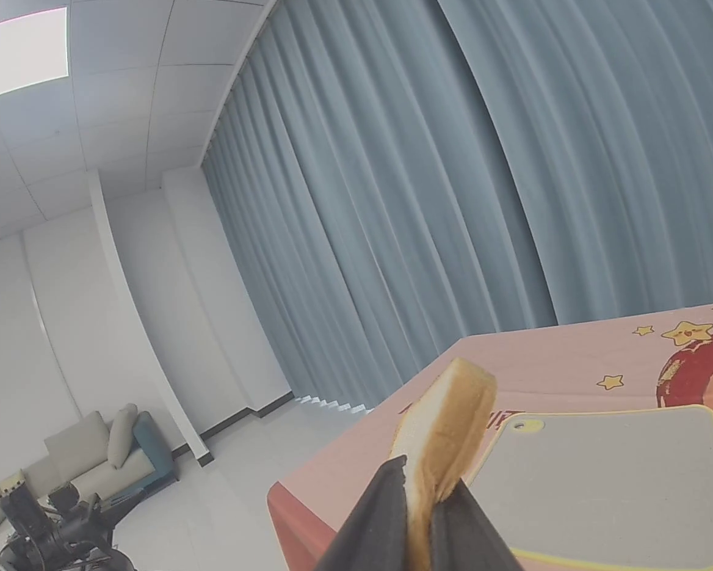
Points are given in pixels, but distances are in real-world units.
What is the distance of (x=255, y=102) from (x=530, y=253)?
218.1 centimetres

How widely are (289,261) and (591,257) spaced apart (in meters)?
2.046

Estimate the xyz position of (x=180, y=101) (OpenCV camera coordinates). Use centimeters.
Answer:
(-149.6, -149.5, 230.6)

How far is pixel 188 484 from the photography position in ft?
7.335

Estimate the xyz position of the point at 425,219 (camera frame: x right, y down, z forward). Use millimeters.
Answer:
(292, -289, 1343)

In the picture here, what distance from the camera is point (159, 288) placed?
10.635 ft

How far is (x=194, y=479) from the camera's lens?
2.302m

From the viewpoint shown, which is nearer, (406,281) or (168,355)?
(406,281)

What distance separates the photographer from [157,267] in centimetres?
328.1

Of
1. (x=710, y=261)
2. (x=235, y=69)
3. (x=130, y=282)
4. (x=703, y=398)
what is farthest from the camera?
(x=130, y=282)

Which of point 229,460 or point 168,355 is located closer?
point 229,460

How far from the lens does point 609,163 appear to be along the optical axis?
0.761m

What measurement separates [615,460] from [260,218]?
2712 mm

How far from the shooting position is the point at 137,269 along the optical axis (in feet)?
10.423

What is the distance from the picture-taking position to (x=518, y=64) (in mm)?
850

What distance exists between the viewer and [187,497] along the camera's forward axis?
2028mm

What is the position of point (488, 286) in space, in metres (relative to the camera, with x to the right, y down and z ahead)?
(0.520, 0.002, 1.181)

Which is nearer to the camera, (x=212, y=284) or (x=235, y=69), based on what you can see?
(x=235, y=69)

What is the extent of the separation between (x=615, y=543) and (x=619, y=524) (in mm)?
18

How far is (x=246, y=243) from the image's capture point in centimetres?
301.8

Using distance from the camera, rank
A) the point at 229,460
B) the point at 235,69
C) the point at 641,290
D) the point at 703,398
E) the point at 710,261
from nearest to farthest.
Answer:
the point at 703,398 → the point at 710,261 → the point at 641,290 → the point at 235,69 → the point at 229,460

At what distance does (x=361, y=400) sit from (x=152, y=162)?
10.138 feet

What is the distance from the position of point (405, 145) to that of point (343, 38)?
693 mm
